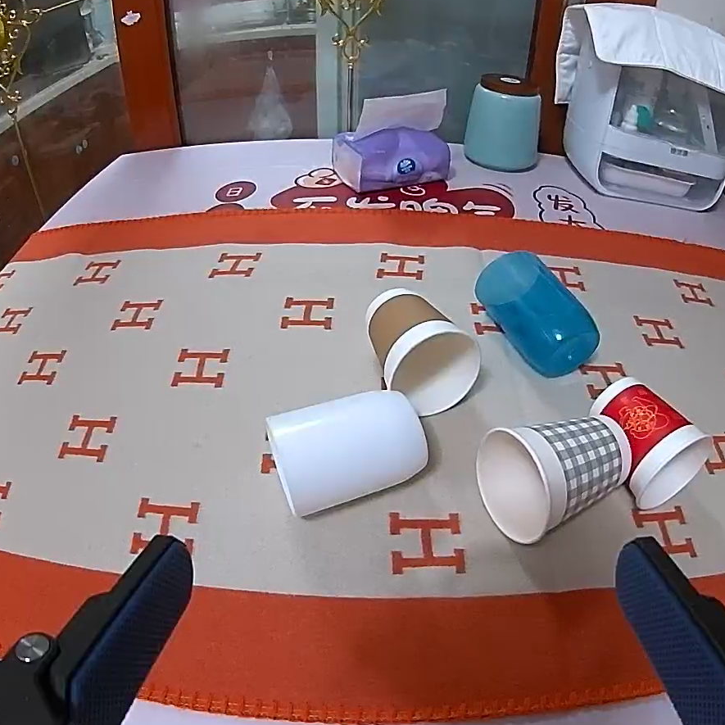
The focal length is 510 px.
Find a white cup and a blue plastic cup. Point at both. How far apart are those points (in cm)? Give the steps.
White cup: pixel (348, 452), depth ≈ 29.5 cm
Blue plastic cup: pixel (536, 313), depth ≈ 39.4 cm
Difference across the image ≈ 17.4 cm
Depth difference = 39.4 − 29.5 = 9.9 cm
Distance = √(difference across the image² + depth difference²) = √(17.4² + 9.9²) = 20.0 cm
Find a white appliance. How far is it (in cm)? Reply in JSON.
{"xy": [655, 115], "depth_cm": 56.8}
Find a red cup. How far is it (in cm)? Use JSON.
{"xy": [651, 440], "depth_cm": 30.2}
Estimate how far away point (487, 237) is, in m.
0.554
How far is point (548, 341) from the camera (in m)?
0.387
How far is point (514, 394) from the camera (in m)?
0.397
